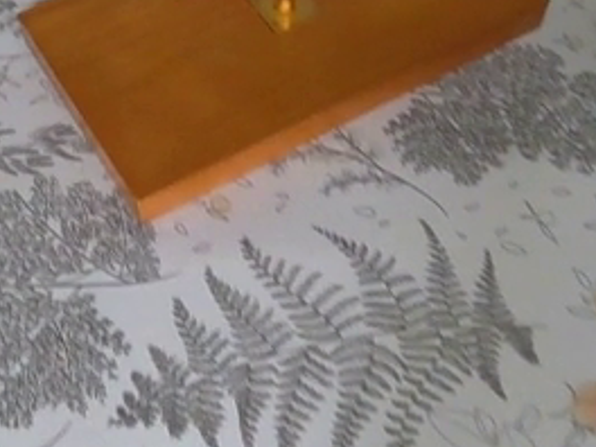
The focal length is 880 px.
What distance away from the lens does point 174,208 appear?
0.357 m

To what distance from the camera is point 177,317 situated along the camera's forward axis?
333 mm

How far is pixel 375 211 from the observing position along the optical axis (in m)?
0.363

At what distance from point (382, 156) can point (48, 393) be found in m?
0.168

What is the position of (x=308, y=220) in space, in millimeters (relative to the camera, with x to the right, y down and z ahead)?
(3, -1, 359)

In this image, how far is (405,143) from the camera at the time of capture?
382 millimetres

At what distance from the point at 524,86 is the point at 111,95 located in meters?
0.183

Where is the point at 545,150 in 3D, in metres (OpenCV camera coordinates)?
(0.104, -0.031, 0.383)

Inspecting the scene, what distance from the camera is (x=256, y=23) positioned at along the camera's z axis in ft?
1.282

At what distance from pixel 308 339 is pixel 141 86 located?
12.9cm

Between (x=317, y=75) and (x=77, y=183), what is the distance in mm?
111

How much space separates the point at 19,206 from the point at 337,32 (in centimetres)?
15.7

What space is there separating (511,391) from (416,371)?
0.034 meters

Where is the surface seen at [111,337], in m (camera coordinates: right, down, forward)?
(-0.070, 0.043, 0.327)

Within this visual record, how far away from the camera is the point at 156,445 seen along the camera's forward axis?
0.306 meters

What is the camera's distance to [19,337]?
0.324m

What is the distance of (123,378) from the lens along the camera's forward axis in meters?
0.319

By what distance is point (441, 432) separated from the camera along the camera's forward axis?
0.315 meters
